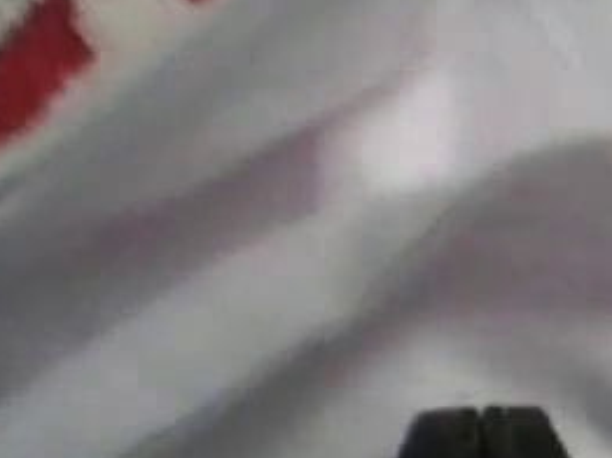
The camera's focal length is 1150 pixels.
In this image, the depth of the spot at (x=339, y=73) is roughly 16 cm.
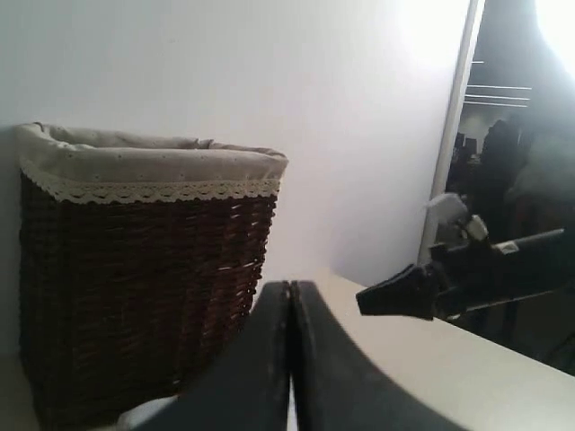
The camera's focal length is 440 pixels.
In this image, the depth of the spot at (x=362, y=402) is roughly 6 cm.
